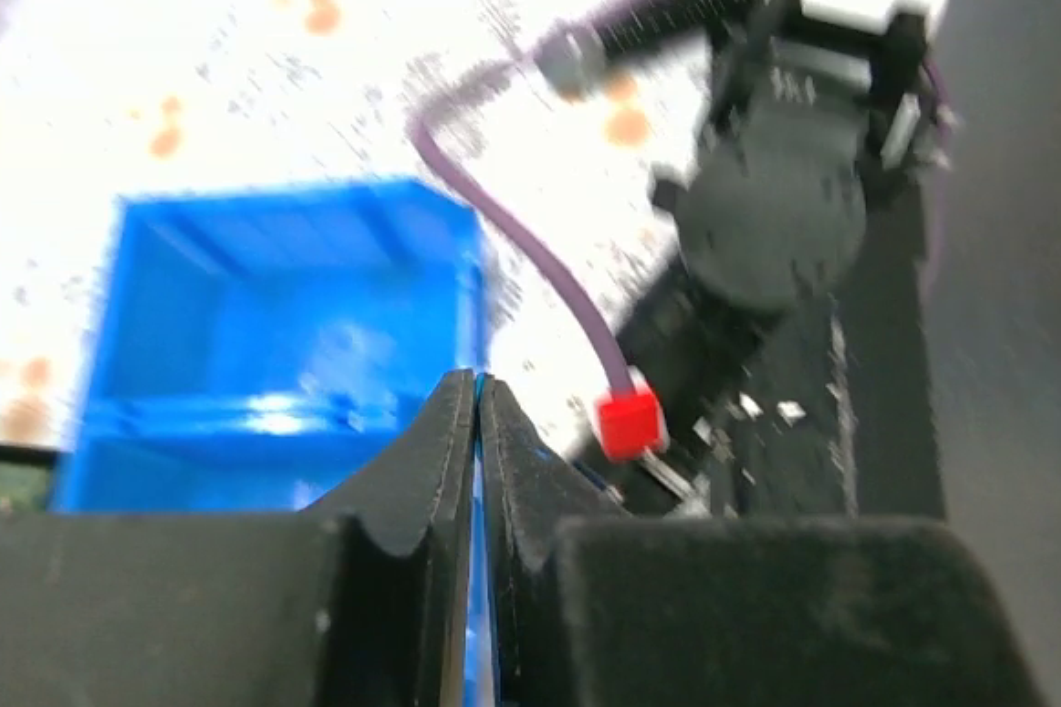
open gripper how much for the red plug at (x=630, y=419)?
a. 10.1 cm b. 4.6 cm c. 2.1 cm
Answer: c. 2.1 cm
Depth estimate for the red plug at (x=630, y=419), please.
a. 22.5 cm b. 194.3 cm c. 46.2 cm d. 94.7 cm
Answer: a. 22.5 cm
